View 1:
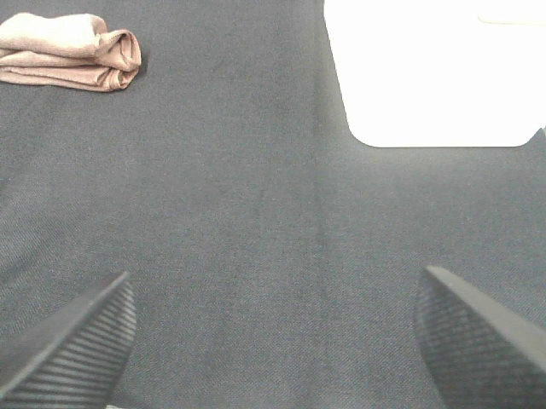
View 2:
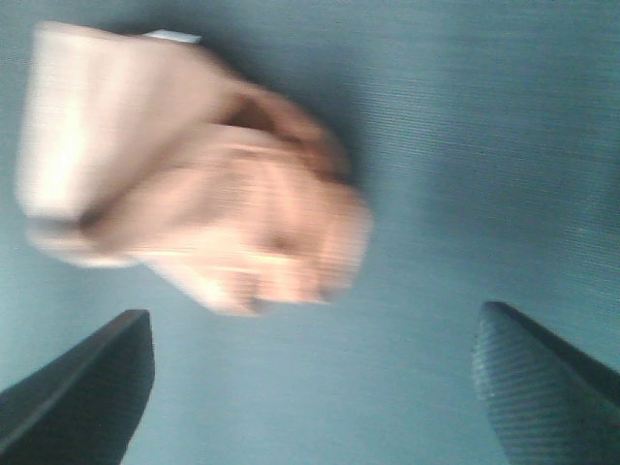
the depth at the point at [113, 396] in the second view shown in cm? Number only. 9.8
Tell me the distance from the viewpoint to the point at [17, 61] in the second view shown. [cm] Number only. 35.5
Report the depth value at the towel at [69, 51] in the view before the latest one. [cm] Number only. 49.4
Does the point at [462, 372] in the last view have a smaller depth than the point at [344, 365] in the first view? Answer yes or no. Yes
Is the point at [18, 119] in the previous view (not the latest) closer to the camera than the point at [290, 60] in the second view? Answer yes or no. No
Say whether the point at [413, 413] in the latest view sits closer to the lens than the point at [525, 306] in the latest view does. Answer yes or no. No
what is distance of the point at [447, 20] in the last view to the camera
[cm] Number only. 19.4
